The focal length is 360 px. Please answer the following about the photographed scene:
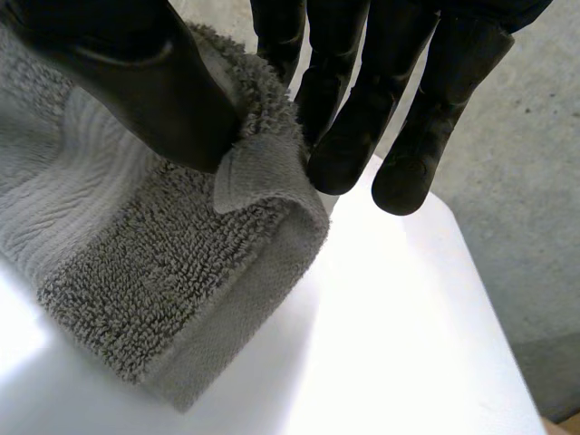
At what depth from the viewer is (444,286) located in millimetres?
389

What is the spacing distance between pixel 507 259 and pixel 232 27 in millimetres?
713

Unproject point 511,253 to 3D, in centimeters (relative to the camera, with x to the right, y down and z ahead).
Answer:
(45.3, 7.8, 71.4)

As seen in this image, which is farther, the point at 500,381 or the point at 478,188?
the point at 478,188

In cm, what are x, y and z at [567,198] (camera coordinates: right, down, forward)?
(51.6, -3.0, 64.9)

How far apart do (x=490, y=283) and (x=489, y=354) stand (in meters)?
0.493

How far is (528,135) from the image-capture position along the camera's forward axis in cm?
62.5

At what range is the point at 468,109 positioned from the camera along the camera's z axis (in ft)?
2.073

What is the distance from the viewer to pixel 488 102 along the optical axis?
620mm

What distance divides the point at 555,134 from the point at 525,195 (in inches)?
4.57

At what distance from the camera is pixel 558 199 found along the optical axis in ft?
2.142

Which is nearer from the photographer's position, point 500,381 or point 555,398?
point 500,381

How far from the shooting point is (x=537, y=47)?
573 mm

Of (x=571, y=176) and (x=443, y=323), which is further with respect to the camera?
(x=571, y=176)

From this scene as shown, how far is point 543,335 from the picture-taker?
768mm

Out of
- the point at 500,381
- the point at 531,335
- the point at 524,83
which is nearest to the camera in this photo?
the point at 500,381

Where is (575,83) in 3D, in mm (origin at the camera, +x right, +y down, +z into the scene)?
(473, -214, 579)

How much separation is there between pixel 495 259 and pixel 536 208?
12.7 cm

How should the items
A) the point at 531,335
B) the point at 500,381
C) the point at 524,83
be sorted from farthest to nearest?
1. the point at 531,335
2. the point at 524,83
3. the point at 500,381

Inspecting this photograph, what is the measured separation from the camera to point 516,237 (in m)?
0.700

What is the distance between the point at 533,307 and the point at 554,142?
352mm

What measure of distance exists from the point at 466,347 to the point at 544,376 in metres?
0.703

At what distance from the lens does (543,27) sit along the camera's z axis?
1.841 ft
